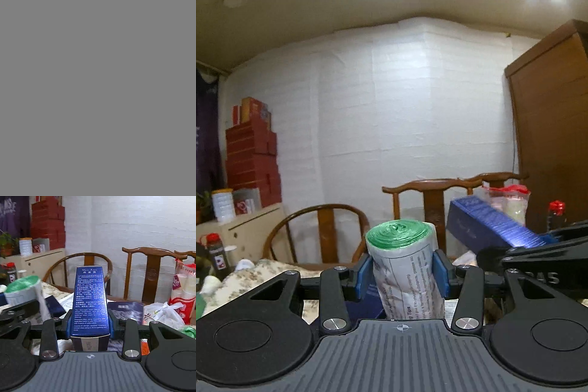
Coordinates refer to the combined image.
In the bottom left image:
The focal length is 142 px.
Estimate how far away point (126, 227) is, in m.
1.309
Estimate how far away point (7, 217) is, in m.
1.377
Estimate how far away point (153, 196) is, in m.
1.080
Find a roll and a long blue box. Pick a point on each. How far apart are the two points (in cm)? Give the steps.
Roll: at (24, 290), depth ≈ 15.1 cm
Long blue box: at (90, 302), depth ≈ 12.4 cm
Offset across the image ≈ 7.7 cm
Depth offset = 15.1 − 12.4 = 2.7 cm
Distance = √(offset across the image² + depth offset²) = √(7.7² + 2.7²) = 8.2 cm
